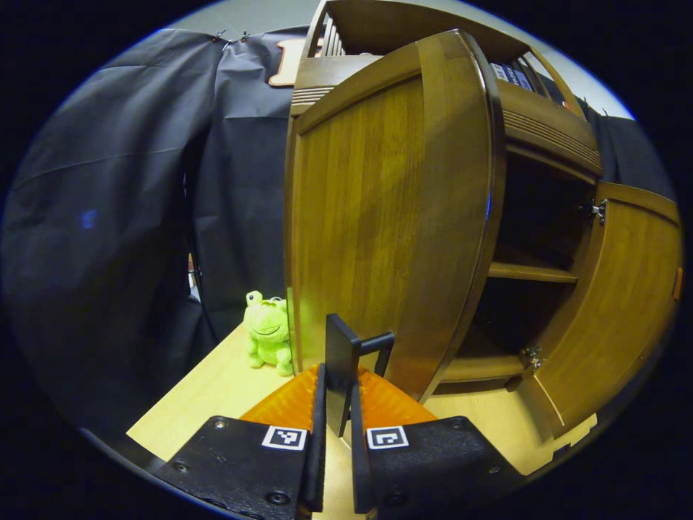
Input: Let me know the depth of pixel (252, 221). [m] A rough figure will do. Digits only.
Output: 0.67
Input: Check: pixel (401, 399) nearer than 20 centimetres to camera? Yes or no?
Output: Yes
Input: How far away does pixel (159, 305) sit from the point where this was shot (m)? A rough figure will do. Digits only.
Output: 0.50
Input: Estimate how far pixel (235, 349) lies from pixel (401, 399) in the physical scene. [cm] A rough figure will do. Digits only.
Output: 63
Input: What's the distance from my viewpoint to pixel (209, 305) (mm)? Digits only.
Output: 684
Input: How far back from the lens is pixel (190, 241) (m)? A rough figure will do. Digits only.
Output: 0.61
